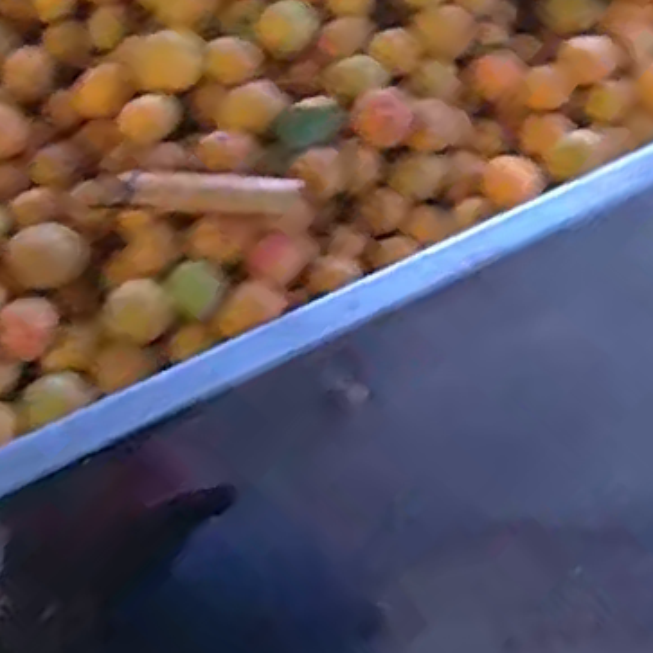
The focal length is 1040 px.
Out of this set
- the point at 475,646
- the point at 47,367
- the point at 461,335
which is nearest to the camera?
the point at 47,367

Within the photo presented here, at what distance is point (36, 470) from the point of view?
22.44 inches

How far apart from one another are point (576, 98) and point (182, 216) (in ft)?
1.002

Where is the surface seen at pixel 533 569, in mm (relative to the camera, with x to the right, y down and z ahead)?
(206, 238, 1065)

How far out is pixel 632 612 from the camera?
1.036 metres

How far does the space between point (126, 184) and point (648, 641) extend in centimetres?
68.5

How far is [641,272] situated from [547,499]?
1.085 feet

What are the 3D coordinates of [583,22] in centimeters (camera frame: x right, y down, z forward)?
(19.8, -23.3, 77.2)

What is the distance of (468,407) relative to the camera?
3.771 feet

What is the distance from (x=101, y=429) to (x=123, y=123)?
204 millimetres

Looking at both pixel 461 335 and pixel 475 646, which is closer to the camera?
pixel 475 646

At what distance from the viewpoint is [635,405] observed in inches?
45.73

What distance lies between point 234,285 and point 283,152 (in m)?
0.093

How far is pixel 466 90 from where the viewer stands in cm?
74.4

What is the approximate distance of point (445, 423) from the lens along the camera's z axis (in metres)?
1.132

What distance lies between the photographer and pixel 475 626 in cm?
104.1

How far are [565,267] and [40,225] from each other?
78.4 cm

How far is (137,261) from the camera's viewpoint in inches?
25.40

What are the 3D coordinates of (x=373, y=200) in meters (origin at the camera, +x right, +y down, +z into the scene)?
(0.032, -0.085, 0.692)

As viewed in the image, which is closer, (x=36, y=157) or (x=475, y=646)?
(x=36, y=157)

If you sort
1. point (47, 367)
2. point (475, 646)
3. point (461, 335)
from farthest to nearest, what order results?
point (461, 335), point (475, 646), point (47, 367)

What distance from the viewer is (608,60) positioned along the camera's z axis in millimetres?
734

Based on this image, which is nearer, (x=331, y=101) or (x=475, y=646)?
(x=331, y=101)
